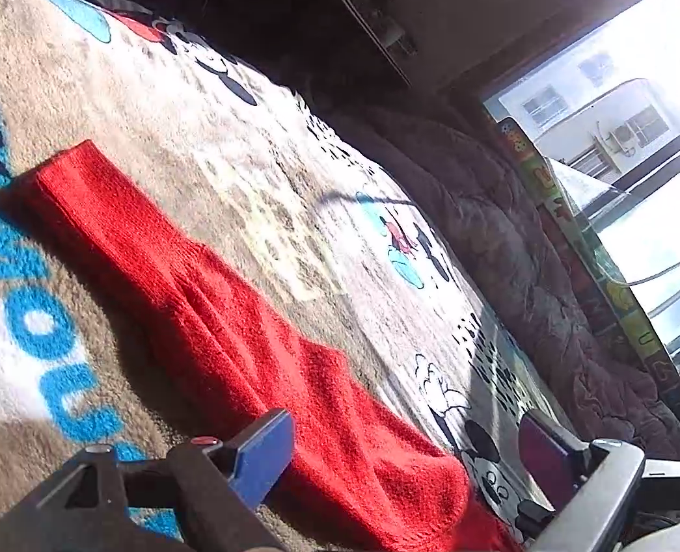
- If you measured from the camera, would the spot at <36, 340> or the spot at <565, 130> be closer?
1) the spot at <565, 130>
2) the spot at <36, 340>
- 2) the spot at <36, 340>
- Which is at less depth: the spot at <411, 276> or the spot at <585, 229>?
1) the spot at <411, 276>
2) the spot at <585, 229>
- 1) the spot at <411, 276>
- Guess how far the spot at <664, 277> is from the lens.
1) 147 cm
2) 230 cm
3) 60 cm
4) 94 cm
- 1) 147 cm
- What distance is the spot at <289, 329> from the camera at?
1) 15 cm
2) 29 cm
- 2) 29 cm
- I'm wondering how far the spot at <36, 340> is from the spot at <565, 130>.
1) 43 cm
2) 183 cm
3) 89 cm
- 2) 183 cm
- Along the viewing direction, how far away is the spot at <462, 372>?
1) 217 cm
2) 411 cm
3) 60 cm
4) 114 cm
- 3) 60 cm
